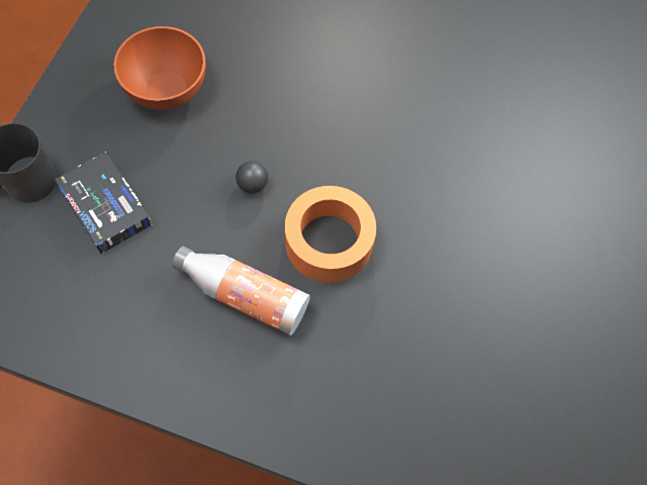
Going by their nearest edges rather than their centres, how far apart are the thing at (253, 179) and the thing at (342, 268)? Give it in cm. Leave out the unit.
5
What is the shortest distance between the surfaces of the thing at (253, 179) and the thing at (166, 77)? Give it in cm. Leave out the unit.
12
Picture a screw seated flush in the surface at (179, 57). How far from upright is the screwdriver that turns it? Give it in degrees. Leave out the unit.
55
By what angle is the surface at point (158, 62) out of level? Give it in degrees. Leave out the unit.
48
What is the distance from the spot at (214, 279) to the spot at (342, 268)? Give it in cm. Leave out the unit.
16
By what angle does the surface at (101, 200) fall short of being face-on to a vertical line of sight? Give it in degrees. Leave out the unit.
0
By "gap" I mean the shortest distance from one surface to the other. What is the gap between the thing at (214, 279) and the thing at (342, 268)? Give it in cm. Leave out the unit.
3
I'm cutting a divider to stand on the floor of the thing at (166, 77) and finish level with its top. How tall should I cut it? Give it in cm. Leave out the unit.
6
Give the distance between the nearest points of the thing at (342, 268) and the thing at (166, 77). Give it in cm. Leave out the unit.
21
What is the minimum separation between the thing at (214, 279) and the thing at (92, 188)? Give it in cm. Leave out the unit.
6
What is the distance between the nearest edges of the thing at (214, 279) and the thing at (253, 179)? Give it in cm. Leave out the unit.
10
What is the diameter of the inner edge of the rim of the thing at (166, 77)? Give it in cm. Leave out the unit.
12
